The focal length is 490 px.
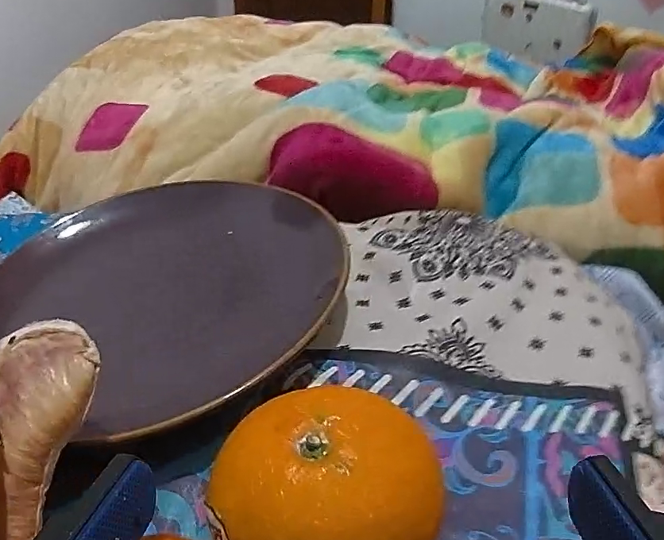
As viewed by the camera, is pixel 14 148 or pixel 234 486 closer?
pixel 234 486

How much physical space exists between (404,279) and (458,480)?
0.106m

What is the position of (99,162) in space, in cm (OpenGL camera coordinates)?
(-27.1, 13.1, -52.2)

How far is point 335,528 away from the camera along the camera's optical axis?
0.316 feet

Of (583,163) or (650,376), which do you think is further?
(583,163)

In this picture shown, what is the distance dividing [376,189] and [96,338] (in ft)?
0.880

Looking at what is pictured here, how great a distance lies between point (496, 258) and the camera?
235mm

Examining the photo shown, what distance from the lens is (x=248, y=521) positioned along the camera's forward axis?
0.328 ft

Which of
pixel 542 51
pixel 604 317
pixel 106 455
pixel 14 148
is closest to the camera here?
pixel 106 455

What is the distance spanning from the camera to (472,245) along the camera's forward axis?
0.811 ft

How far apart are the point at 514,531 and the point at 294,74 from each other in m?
0.652

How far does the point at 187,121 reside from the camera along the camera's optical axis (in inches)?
20.65

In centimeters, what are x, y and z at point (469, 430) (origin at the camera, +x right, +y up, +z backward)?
(4.8, -5.6, -16.2)

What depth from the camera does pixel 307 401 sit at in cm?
12.4

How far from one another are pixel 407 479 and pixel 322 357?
3.35 inches

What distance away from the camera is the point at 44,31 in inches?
52.71

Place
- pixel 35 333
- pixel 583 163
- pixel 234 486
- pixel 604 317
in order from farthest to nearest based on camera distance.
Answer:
pixel 583 163 → pixel 604 317 → pixel 35 333 → pixel 234 486

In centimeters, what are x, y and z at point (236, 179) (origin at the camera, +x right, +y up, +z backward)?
(-8.8, 8.4, -44.2)

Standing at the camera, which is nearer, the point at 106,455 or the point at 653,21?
the point at 106,455

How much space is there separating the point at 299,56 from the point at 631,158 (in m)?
0.531

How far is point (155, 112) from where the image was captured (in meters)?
0.550

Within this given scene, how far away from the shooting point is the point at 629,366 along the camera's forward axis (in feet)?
0.600

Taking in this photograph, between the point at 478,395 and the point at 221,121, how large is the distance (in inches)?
17.57
